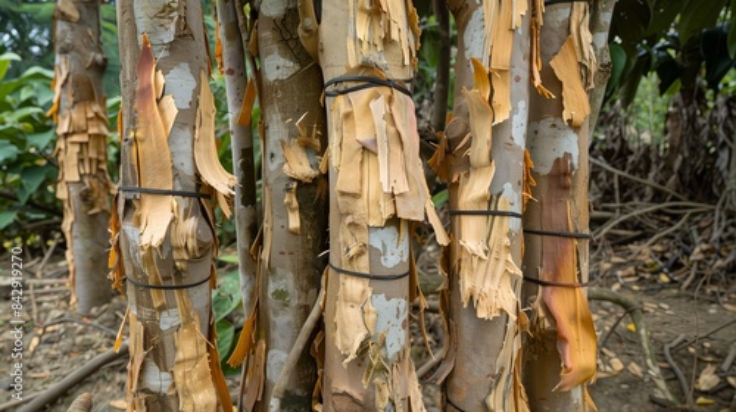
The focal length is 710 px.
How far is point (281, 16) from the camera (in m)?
0.97
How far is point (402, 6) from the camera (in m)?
0.88
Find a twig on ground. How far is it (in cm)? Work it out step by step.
Location: (641, 333)
Edges: (608, 289), (677, 402)
Apparent span = √((677 - 608)² + (402 - 289)²) = 132 px
Physical span ≈ 26.5 cm
Depth = focal length · physical span / apparent span = 710 · 26.5 / 132 = 142.5 cm
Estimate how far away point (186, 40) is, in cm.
90.3
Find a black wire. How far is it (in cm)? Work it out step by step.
Location: (162, 192)
Edges: (118, 187), (209, 196)
Apparent span = √((209 - 118)² + (196 - 187)²) = 91 px
Physical span ≈ 11.5 cm
Depth = focal length · physical span / apparent span = 710 · 11.5 / 91 = 89.7 cm
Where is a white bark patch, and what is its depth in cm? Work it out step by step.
Location: (390, 324)
Edges: (383, 295), (395, 359)
Apparent span = √((395 - 383)² + (359 - 295)²) = 65 px
Physical span ≈ 8.2 cm
Depth = focal length · physical span / apparent span = 710 · 8.2 / 65 = 89.6 cm
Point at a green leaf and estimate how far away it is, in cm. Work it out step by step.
Location: (635, 78)
Edges: (621, 103), (646, 52)
Apparent span = √((646 - 621)² + (103 - 52)²) = 57 px
Physical span ≈ 13.7 cm
Depth = focal length · physical span / apparent span = 710 · 13.7 / 57 = 170.6 cm
